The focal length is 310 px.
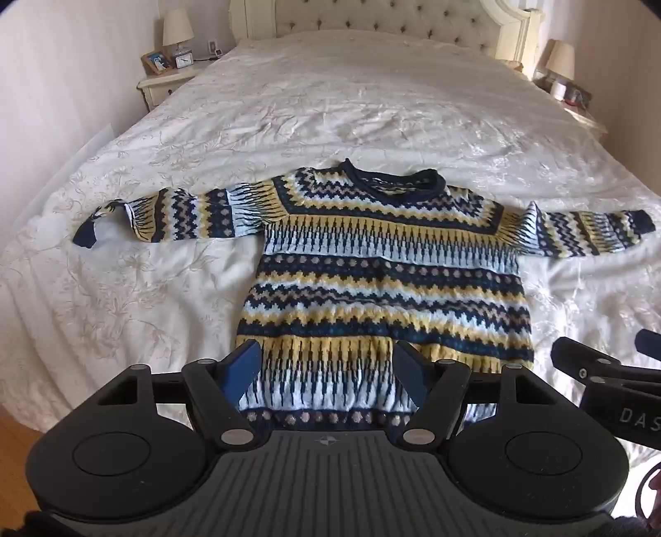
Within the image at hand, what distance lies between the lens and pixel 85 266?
405mm

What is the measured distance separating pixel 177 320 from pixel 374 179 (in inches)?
16.53

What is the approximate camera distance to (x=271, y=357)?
1.092 ft

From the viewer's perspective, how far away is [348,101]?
2.665 feet

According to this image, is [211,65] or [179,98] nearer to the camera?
[179,98]

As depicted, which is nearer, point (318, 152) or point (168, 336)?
point (168, 336)

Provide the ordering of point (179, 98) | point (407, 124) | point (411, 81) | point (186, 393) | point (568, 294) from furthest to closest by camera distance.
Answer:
point (411, 81)
point (179, 98)
point (407, 124)
point (568, 294)
point (186, 393)

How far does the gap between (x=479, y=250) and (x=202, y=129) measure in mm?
714

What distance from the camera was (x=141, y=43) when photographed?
121.5 centimetres

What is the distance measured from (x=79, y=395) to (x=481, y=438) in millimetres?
456

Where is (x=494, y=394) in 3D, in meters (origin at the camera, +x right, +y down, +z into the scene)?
(0.053, 0.038, 0.083)

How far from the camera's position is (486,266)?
0.421m

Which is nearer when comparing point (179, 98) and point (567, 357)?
point (567, 357)

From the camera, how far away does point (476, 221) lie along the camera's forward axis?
19.37 inches

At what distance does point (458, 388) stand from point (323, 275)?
34.3 centimetres

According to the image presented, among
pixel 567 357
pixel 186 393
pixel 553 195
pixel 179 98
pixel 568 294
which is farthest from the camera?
pixel 179 98

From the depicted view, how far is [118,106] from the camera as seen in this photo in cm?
125.9

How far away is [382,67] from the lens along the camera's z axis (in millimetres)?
1066

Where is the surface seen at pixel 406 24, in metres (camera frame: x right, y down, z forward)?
(0.451, -1.437, 1.277)

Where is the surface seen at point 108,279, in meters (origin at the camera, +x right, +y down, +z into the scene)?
(-0.350, 0.005, 0.397)

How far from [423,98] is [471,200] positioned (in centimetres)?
58.0

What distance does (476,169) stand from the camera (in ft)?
1.961

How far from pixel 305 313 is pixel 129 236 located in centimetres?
35.6
